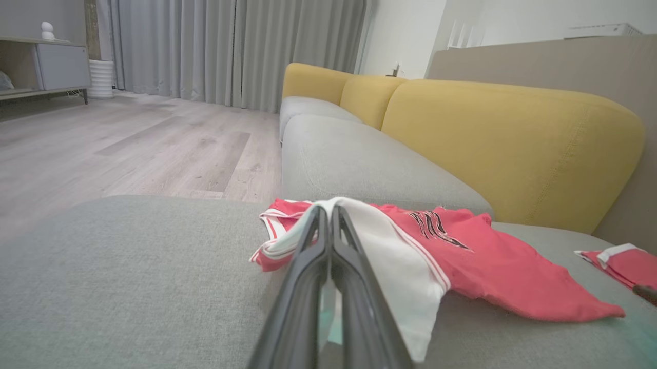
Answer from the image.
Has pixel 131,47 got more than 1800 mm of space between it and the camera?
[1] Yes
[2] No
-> 1
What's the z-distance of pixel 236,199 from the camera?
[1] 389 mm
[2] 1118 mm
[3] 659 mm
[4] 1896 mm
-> 2
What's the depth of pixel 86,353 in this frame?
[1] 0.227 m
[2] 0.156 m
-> 2
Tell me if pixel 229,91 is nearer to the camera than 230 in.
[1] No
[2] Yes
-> 2
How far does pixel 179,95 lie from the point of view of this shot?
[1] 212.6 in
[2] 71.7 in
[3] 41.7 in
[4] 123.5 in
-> 4
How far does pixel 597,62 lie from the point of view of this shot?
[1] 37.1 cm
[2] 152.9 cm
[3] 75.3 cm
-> 3
